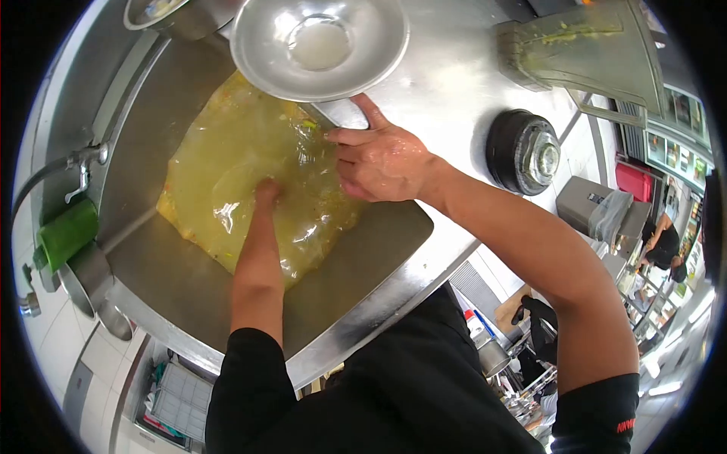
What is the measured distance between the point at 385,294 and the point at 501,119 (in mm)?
344

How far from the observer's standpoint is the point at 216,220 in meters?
0.535

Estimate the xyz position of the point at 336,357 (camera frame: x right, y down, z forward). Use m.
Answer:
(-0.067, 0.280, 0.441)

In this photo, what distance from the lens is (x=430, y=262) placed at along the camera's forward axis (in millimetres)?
376

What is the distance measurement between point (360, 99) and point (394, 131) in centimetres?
5.6

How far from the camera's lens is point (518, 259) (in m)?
0.191

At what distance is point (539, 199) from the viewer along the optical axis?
57.70 inches

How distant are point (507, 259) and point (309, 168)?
0.471 metres

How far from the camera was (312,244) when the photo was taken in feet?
1.984

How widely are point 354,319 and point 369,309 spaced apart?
0.119 feet

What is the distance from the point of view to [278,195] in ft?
1.765

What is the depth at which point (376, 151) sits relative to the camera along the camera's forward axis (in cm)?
25.7

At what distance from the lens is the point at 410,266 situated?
14.66 inches

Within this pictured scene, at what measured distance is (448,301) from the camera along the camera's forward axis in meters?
0.562

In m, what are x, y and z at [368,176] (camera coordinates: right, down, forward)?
(0.002, -0.059, 0.263)

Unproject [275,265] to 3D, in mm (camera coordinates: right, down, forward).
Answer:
(-158, 65, 377)
